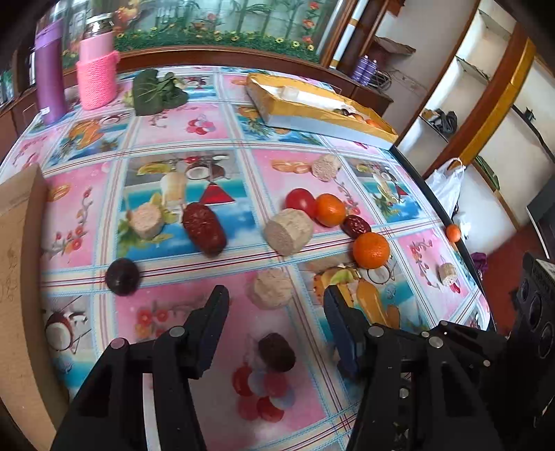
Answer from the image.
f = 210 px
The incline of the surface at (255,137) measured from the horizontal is 0 degrees.
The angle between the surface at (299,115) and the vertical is 8 degrees.
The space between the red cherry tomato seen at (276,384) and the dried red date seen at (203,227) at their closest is 9 cm.
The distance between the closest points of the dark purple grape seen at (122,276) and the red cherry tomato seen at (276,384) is 10 cm.
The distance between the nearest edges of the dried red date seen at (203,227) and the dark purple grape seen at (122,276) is 4 cm.
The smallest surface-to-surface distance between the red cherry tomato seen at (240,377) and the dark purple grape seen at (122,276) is 9 cm.
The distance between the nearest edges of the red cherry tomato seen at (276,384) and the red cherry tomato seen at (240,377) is 1 cm.
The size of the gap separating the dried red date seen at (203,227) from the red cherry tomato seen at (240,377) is 8 cm.
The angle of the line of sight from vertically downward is 40 degrees.
